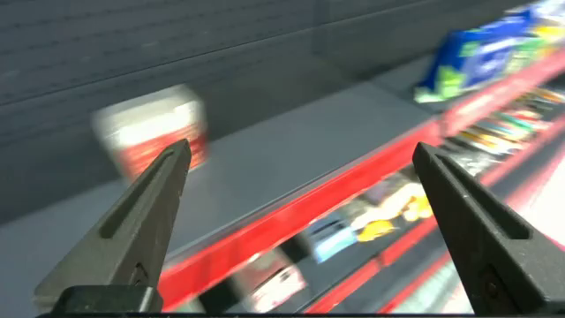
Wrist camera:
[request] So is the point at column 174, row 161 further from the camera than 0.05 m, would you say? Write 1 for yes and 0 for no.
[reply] 1
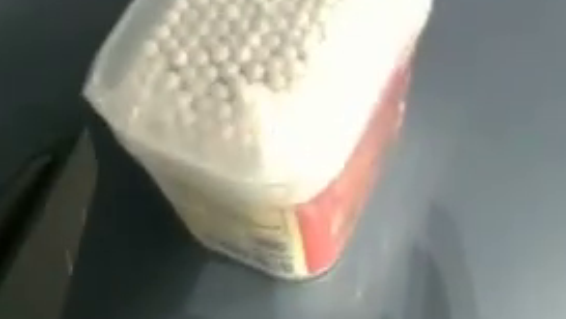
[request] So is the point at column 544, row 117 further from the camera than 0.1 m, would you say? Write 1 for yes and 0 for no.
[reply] 1
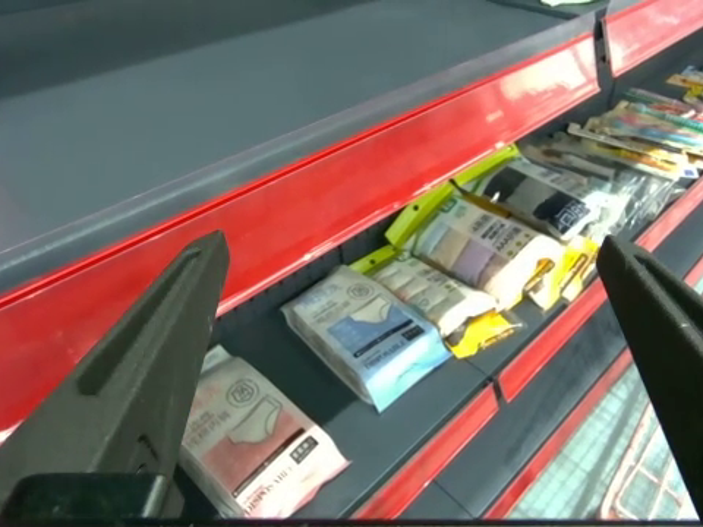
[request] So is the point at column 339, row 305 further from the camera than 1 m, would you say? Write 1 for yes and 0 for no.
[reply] 0
